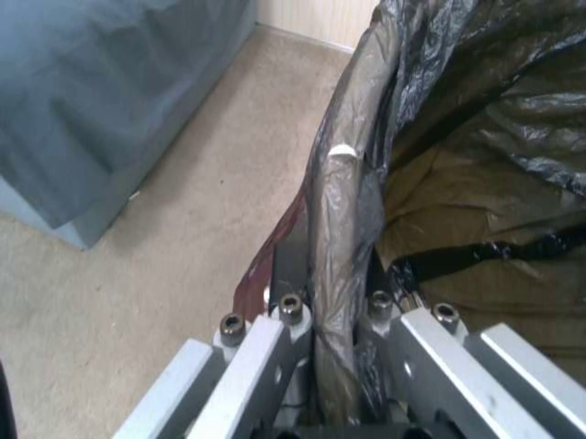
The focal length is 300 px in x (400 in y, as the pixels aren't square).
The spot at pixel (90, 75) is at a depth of 14 inches.
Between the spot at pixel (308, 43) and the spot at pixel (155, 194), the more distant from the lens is the spot at pixel (308, 43).
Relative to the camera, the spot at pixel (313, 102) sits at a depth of 31 inches.
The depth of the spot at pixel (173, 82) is 20 inches.
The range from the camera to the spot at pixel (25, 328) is 19 inches.
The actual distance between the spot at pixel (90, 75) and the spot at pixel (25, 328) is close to 13 inches.
